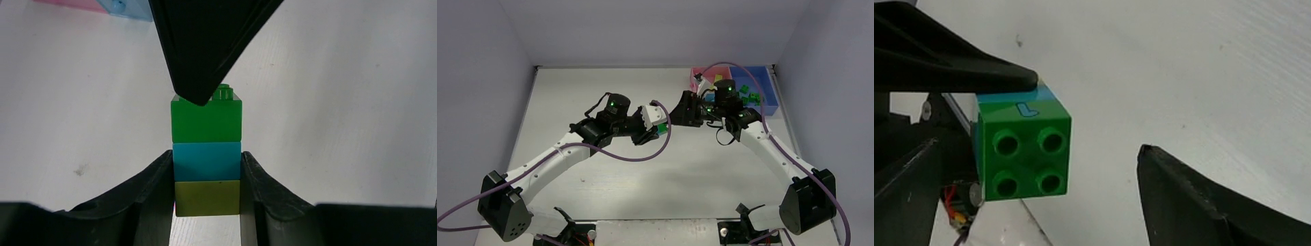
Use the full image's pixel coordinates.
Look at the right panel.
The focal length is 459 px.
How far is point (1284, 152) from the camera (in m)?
0.304
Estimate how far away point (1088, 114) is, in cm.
44.5
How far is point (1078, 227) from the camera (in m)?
0.446
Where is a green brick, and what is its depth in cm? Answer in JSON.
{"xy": [1023, 149], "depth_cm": 15.8}
